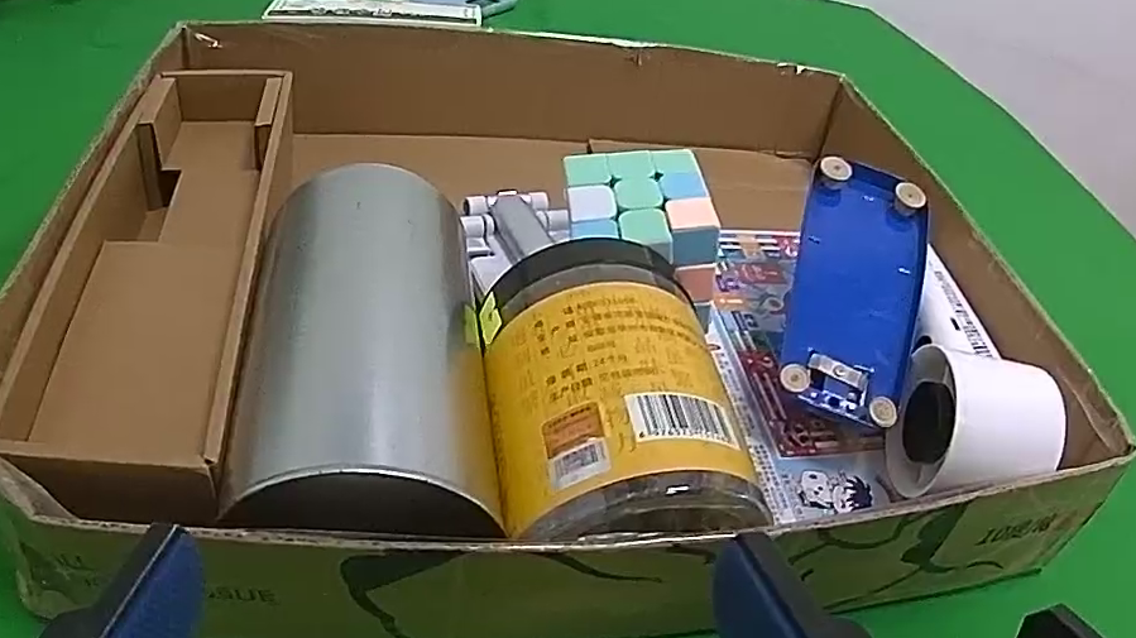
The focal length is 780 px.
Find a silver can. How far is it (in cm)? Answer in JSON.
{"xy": [362, 426], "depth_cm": 21.0}
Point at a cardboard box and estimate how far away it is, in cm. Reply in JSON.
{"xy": [102, 363], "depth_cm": 26.5}
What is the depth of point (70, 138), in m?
0.492
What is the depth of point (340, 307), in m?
0.249
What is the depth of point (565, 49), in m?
0.463
